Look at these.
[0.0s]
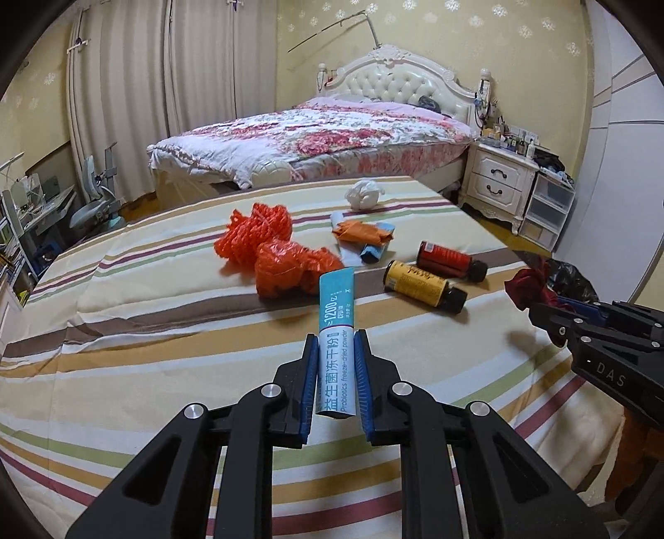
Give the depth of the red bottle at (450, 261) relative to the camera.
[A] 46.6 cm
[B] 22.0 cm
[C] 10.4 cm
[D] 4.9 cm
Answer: B
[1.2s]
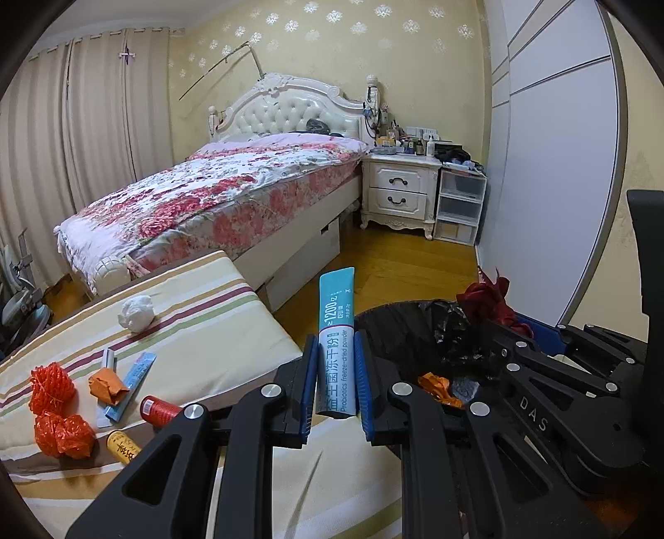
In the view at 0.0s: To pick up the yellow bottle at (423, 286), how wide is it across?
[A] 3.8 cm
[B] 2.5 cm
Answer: B
